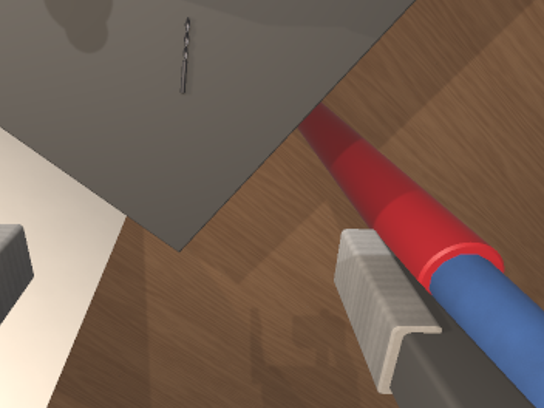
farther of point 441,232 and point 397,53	point 397,53
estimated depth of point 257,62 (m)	0.367
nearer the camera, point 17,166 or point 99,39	point 99,39
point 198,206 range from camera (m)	0.415
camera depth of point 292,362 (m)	1.573
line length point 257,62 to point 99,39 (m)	0.133
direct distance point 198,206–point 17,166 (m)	0.607
